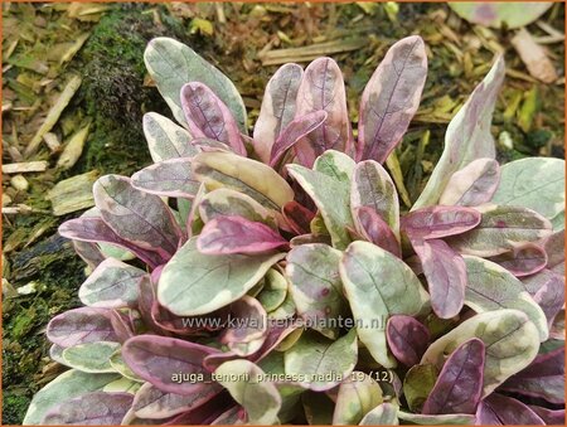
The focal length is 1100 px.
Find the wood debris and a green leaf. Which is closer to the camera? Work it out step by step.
Wood debris: pixel (310, 52), depth ≈ 39.8 cm
Green leaf: pixel (466, 135), depth ≈ 33.4 cm
Comparison: 33.4 < 39.8
Answer: green leaf
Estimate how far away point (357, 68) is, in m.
0.398
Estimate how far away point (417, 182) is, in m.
0.376
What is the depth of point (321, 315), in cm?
29.6
